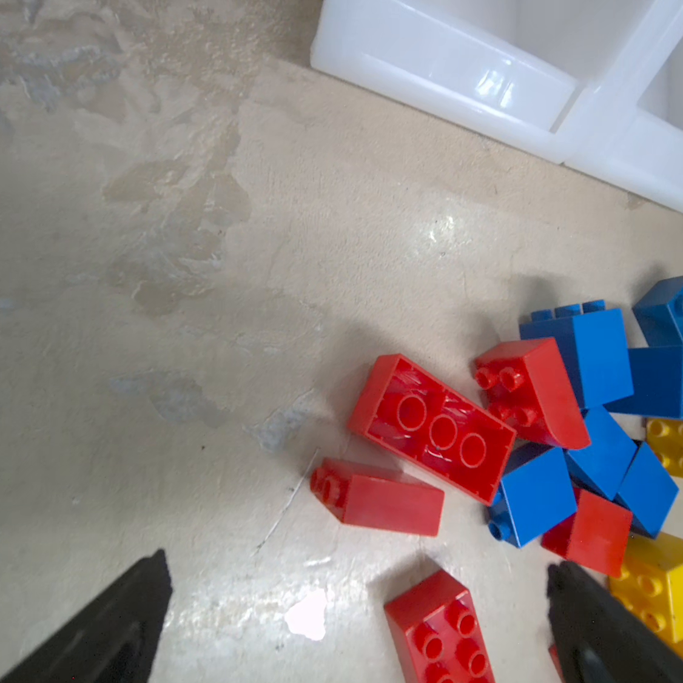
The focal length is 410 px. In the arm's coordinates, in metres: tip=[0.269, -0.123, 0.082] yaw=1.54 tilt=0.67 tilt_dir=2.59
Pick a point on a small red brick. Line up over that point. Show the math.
Small red brick: pixel (384, 504)
Spot straight below the gripper: (291, 512)
Error right in the picture ≈ 0.025 m
Error up in the picture ≈ 0.008 m
Picture right, in the arm's axes = (cos(yaw), sin(yaw)) = (cos(1.54), sin(1.54)) = (0.031, 1.000)
Picture up, in the arm's axes = (-sin(yaw), cos(yaw)) = (-1.000, 0.031)
Move = error right × picture right + error up × picture up = 0.025 × (0.031, 1.000) + 0.008 × (-1.000, 0.031) = (-0.007, 0.025) m
Goal = tip + move = (0.269, -0.123) + (-0.007, 0.025) = (0.262, -0.098) m
Distance to move = √((-0.007)² + 0.025²) = 0.026 m
Lined up to begin with (within 0.02 m)? 0.026 ≥ 0.02, so no
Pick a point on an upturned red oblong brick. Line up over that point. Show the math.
Upturned red oblong brick: pixel (430, 429)
Spot straight below the gripper: (291, 512)
Error right in the picture ≈ 0.049 m
Error up in the picture ≈ 0.031 m
Picture right, in the arm's axes = (cos(yaw), sin(yaw)) = (cos(1.54), sin(1.54)) = (0.031, 1.000)
Picture up, in the arm's axes = (-sin(yaw), cos(yaw)) = (-1.000, 0.031)
Move = error right × picture right + error up × picture up = 0.049 × (0.031, 1.000) + 0.031 × (-1.000, 0.031) = (-0.029, 0.050) m
Goal = tip + move = (0.269, -0.123) + (-0.029, 0.050) = (0.240, -0.073) m
Distance to move = √((-0.029)² + 0.050²) = 0.058 m
Lined up to begin with (within 0.02 m)? 0.058 ≥ 0.02, so no
